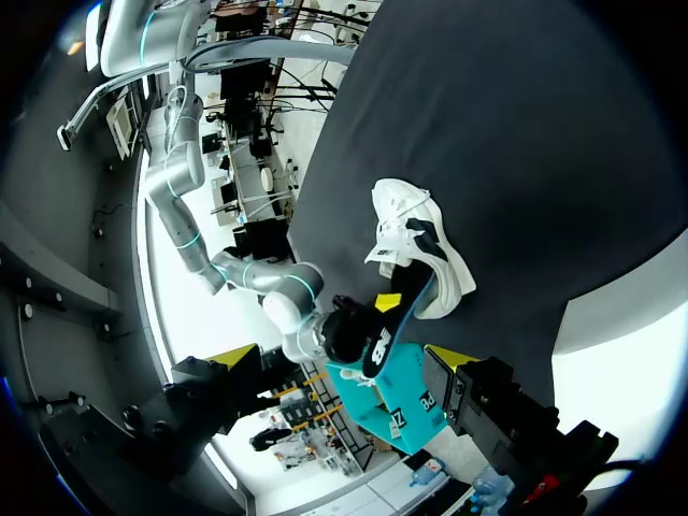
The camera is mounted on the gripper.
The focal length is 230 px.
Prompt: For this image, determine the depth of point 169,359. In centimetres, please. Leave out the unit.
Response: 221.7

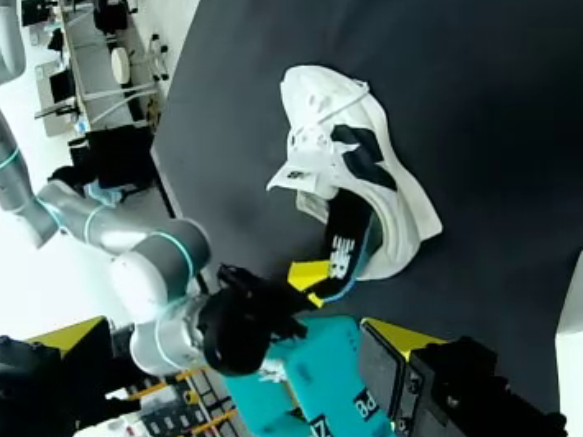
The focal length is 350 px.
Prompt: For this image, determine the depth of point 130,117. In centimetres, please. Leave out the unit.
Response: 343.1

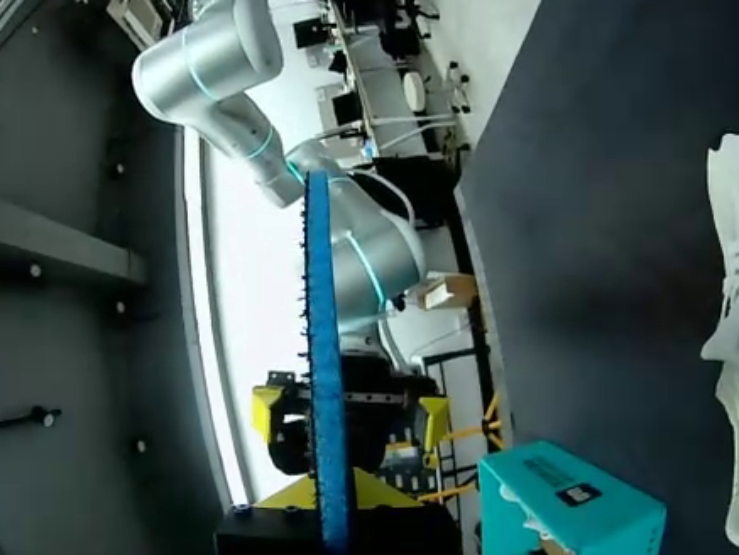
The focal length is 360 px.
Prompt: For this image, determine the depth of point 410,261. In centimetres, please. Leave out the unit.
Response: 44.4

